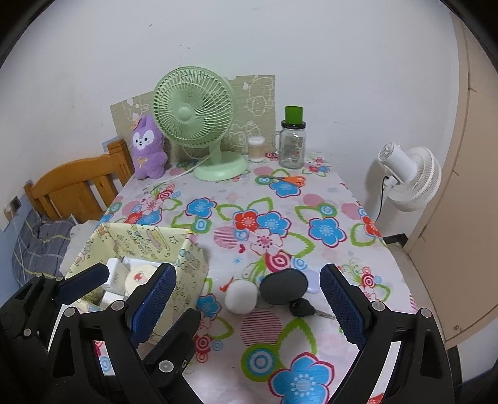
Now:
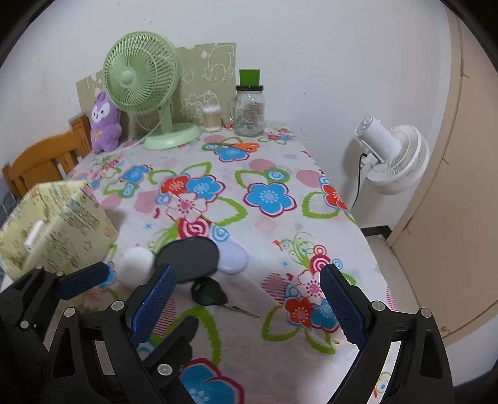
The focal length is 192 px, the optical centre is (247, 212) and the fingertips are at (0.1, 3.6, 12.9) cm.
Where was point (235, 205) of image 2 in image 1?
[304, 239]
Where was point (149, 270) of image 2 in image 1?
[256, 299]
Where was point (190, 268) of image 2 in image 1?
[290, 293]
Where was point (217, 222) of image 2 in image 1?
[294, 254]
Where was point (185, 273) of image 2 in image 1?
[286, 297]
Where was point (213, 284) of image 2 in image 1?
[304, 301]
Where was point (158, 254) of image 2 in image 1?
[259, 285]
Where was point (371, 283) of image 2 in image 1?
[399, 291]
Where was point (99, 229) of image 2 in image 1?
[200, 268]
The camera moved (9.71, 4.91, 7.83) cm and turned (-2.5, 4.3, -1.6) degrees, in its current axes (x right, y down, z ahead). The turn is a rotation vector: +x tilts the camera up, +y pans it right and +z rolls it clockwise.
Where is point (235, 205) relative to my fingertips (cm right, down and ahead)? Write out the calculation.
Same point in image 1: (304, 239)
Lens distortion: small
Without the rotation = (304, 239) rotated by (2.5, -4.3, 1.6) degrees = (288, 231)
Disparity in x = 288 - 235 = 53 px
Pixels from centre = 288 - 247 = 41 px
Depth = (focal length × move right - pixels from centre × move ahead) / disparity = (192 × 9.71 - 41 × 7.83) / 53 = (1864.32 - 321.03) / 53 = 1543.29 / 53 = 29.1 cm
Right of the camera = (x - centre x) × depth / focal length = (235 - 247) × 29.1 / 192 = -1.8 cm
Down from the camera = (y - centre y) × depth / focal length = (205 - 212) × 29.1 / 192 = -1.1 cm
Offset = (right, down, depth) - fingertips = (-1.8, -1.1, 29.1) - (0.1, 3.6, 12.9) = (-1.9, -4.7, 16.2) cm
Between the fingers? no
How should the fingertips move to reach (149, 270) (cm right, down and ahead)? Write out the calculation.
Same point in image 1: (256, 299)
Lens distortion: too large to triangulate
Estimated depth ≈ 18.3 cm
Right of the camera ≈ -10.6 cm
Down from the camera ≈ 6.3 cm
Offset = (right, down, depth) - fingertips = (-10.6, 6.3, 18.3) - (0.1, 3.6, 12.9) = (-10.7, 2.7, 5.4) cm
Between the fingers? no
